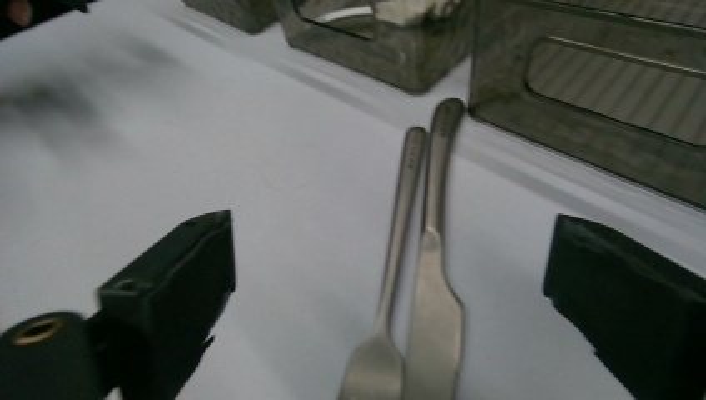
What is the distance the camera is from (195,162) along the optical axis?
9.59 inches

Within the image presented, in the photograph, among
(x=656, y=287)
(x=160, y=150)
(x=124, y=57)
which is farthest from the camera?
(x=124, y=57)

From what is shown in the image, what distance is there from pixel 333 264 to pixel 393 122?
10.7 cm

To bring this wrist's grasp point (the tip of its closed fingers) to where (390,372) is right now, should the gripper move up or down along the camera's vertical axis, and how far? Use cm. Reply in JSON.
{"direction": "down", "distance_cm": 6.2}

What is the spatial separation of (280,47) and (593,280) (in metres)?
0.31

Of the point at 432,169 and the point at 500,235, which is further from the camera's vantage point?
the point at 432,169

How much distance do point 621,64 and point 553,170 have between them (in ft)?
0.36

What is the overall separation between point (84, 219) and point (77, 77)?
0.21 metres

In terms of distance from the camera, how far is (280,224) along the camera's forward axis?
19.9cm

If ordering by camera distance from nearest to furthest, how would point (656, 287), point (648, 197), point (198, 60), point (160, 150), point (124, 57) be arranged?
point (656, 287)
point (648, 197)
point (160, 150)
point (198, 60)
point (124, 57)

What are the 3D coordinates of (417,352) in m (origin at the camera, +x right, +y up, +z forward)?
(0.026, -0.062, 0.146)

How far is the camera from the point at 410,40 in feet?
0.72

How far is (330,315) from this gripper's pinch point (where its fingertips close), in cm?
7.0

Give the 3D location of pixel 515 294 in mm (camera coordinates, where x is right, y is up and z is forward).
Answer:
(70, -40, 155)

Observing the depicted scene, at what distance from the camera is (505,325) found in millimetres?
147

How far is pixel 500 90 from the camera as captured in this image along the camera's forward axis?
198mm

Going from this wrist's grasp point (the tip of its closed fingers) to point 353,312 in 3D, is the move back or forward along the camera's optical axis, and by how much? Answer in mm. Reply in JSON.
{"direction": "forward", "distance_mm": 49}

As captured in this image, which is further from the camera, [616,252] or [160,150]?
[160,150]

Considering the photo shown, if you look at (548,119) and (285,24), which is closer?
(548,119)

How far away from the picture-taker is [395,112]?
0.792 feet

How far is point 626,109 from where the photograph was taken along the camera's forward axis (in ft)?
0.69

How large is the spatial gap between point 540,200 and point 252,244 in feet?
0.49

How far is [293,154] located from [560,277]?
0.586ft

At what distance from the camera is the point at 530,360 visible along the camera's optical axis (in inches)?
5.43

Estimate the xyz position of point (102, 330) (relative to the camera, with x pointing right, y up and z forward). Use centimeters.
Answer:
(-4.1, -2.1, 5.9)

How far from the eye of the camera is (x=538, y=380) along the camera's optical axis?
0.13 m

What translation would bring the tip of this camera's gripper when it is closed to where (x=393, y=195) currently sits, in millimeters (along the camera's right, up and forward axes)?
(14, 9, 87)
